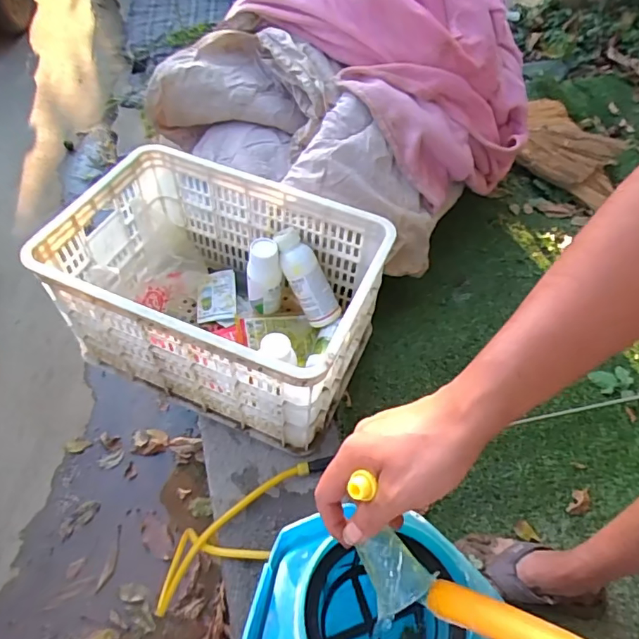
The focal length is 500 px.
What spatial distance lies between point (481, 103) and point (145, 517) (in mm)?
1261

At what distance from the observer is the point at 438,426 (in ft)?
1.053

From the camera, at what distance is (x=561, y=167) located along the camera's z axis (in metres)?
1.478

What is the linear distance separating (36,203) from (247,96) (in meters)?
1.216

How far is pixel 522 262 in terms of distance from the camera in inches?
51.08

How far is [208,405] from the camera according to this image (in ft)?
3.019

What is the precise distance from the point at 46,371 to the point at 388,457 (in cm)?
143.9

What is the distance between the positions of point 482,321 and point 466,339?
0.077 m

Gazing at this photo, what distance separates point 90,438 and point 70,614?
0.426 metres

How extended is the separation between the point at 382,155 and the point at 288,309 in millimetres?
381

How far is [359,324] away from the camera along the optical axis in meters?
0.932

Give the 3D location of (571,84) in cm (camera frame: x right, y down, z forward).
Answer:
(92.7, -86.5, 184.7)

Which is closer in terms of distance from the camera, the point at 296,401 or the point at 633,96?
the point at 296,401

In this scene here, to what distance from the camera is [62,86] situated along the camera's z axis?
7.832 ft

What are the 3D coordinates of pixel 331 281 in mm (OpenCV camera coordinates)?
(24, -78, 1035)

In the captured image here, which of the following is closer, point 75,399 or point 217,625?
point 217,625

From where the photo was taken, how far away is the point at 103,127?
7.065ft

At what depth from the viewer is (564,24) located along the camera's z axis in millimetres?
2020

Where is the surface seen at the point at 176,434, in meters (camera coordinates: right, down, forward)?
(-0.401, 0.324, 1.410)

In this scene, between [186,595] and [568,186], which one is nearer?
[186,595]

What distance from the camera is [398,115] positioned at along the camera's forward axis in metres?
1.000

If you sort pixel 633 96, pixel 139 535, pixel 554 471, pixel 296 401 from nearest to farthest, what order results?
pixel 296 401
pixel 554 471
pixel 139 535
pixel 633 96

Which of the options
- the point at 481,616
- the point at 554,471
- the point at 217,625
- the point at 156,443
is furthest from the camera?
the point at 156,443
